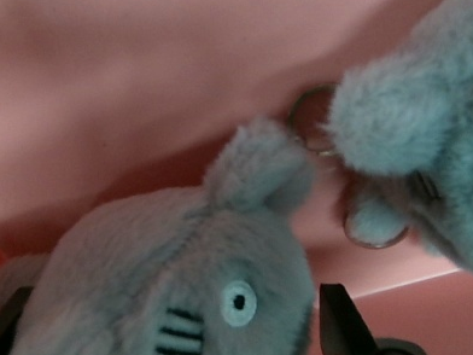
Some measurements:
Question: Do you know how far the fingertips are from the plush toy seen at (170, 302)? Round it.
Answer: 6 centimeters

